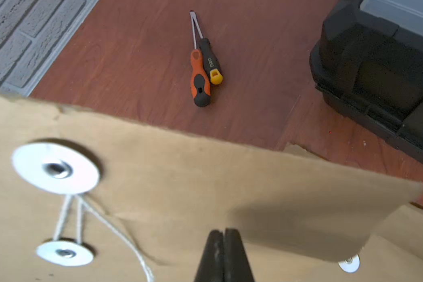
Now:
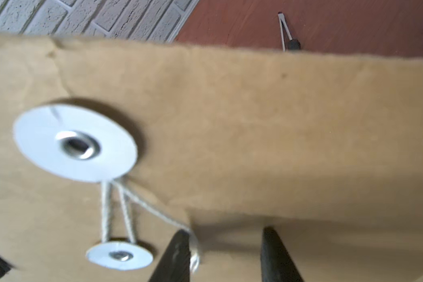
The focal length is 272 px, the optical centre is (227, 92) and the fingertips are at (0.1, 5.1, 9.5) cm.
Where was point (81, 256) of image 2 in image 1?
[30, 250]
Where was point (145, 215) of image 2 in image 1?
[93, 223]
